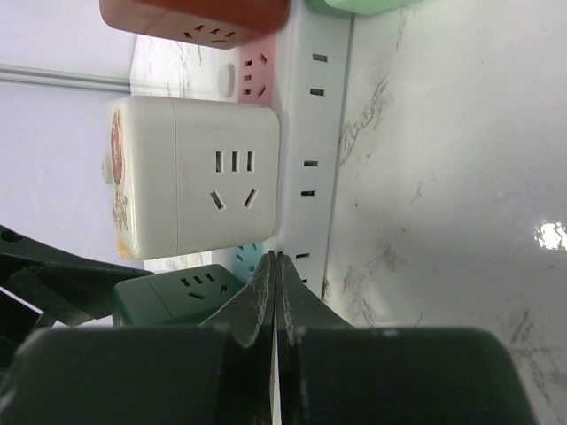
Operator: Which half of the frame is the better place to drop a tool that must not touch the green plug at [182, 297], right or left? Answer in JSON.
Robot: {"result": "right"}
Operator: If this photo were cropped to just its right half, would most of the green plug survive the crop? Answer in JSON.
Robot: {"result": "no"}
